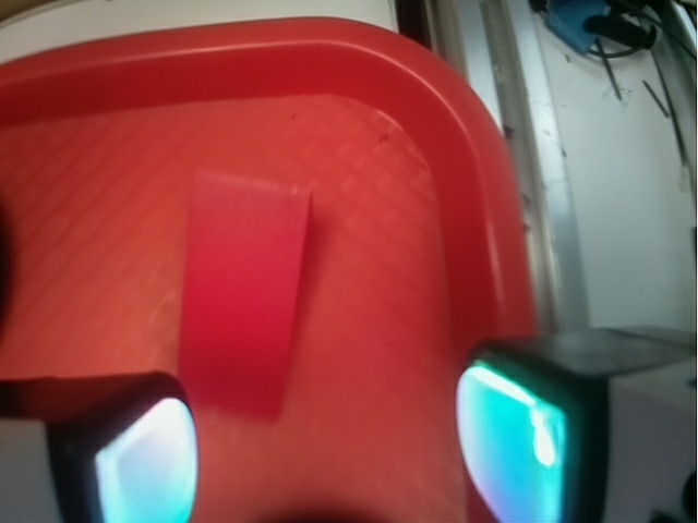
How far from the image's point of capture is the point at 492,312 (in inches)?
3.84

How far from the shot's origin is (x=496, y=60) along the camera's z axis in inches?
4.62

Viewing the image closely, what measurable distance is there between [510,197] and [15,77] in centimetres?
16.1

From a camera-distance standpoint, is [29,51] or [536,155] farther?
[29,51]

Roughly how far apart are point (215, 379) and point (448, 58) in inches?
5.06

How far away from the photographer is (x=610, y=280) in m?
0.133

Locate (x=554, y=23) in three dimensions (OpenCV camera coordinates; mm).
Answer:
(98, -107, 146)

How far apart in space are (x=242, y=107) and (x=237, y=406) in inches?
3.81

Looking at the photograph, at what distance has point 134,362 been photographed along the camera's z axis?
10.9 cm

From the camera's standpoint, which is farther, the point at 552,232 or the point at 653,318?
the point at 653,318

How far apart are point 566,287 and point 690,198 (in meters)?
0.100

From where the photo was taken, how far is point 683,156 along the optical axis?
14.3 centimetres

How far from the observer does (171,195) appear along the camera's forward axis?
4.57 inches

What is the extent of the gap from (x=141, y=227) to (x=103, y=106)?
4.6 cm

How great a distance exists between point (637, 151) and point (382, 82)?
0.118 metres

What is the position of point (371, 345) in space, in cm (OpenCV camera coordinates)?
(1.2, 2.4, 11.1)

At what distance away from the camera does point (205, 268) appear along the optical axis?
9.8 cm

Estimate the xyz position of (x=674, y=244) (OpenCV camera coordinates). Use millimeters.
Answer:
(143, -9, 137)

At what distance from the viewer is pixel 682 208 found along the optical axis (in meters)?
0.139

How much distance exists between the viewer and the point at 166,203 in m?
0.116
